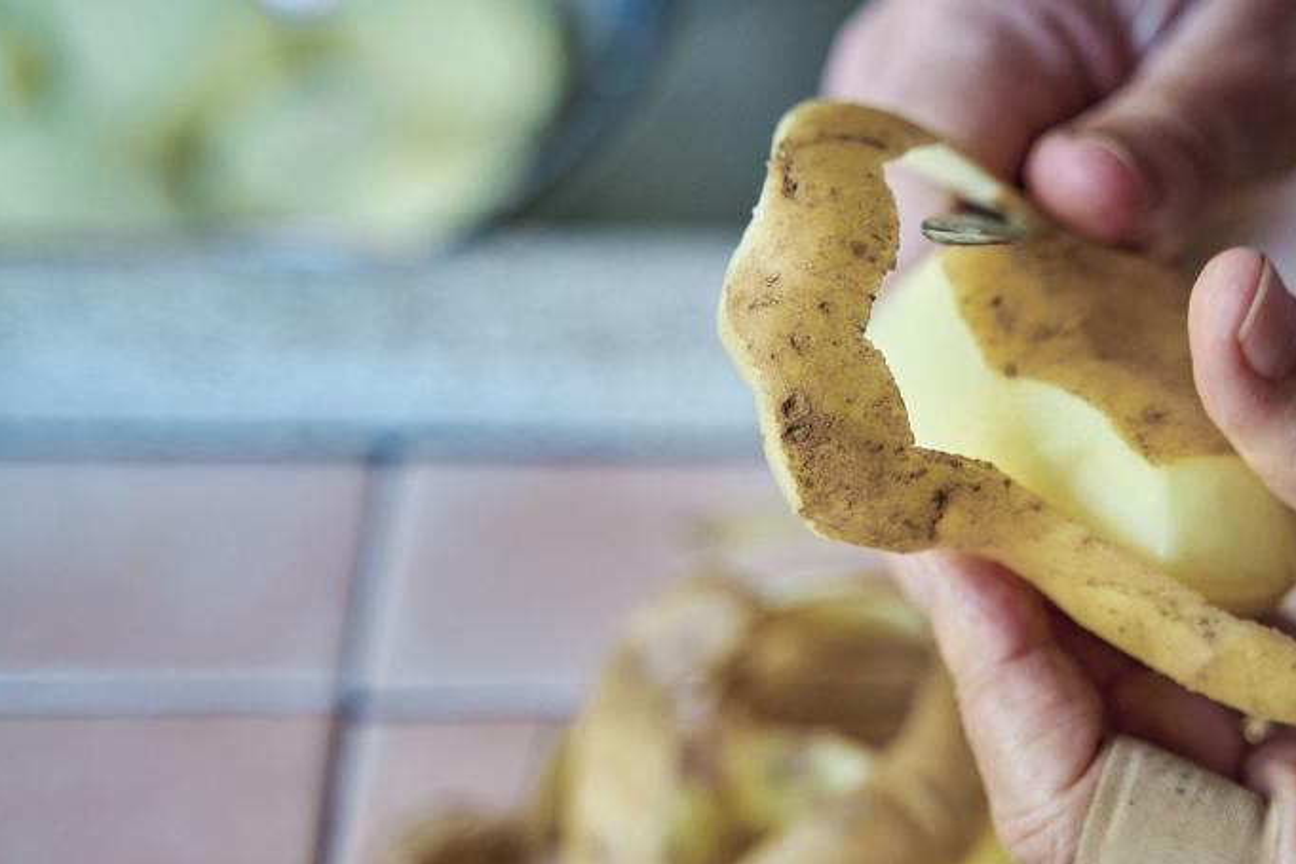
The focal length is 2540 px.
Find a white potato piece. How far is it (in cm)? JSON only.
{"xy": [1086, 454], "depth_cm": 40.5}
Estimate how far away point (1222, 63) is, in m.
0.539
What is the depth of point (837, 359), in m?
0.365
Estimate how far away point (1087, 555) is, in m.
0.394
